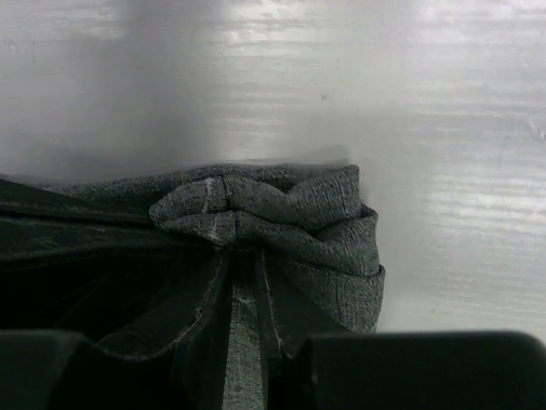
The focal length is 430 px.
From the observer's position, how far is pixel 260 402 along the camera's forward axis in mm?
169

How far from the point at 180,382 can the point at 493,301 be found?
12.4 centimetres

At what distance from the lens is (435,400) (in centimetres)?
3.1

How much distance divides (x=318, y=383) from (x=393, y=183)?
0.112 m

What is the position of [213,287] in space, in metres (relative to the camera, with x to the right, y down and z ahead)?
(-0.015, 0.021, 0.107)

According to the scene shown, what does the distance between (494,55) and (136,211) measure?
0.375 ft

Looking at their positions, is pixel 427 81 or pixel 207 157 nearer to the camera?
pixel 427 81

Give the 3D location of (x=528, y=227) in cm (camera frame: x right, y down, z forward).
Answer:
(7.9, 0.7, 13.4)

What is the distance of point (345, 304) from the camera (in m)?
0.139

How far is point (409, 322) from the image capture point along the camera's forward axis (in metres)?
0.156

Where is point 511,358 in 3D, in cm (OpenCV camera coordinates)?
(1.8, 1.2, 3.3)

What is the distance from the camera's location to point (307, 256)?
0.443ft

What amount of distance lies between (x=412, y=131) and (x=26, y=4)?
13.0 centimetres

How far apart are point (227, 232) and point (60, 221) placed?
0.051m

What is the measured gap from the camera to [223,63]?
0.131m

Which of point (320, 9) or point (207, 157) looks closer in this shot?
point (320, 9)

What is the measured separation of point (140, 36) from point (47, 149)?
58mm

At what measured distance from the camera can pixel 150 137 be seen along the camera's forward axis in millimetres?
146

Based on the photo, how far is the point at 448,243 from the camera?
5.56 inches

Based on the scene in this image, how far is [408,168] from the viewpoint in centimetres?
13.4
